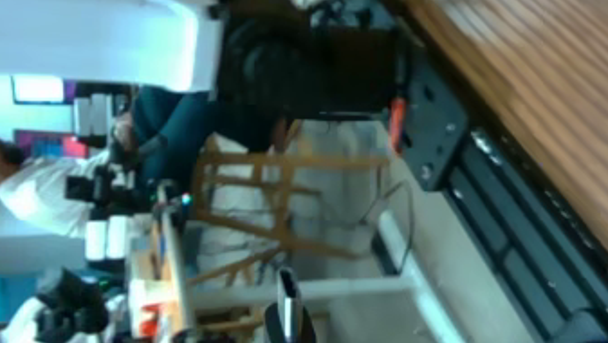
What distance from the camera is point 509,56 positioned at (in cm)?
39.3

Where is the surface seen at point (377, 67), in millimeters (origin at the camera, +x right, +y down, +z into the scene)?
(52, -72, 414)

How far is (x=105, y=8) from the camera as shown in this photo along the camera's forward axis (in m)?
0.331

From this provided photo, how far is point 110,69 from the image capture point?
353mm

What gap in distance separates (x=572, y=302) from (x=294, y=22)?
0.235m

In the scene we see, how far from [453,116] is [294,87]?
111 mm

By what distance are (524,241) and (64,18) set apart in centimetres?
29.9

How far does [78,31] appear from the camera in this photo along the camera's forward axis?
0.331 m

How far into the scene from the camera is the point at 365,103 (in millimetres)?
423

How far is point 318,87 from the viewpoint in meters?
0.396

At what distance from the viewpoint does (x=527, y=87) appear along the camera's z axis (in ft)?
1.230

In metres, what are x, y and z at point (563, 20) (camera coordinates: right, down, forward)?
(0.154, -0.089, 0.348)

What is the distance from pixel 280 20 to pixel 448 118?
0.134 metres

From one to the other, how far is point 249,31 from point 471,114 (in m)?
0.157

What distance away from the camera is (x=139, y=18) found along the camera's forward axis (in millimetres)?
340

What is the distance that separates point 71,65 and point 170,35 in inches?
2.35

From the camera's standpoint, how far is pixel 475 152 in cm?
40.1

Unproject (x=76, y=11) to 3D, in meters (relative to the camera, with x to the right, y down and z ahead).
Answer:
(-0.125, -0.088, 0.326)
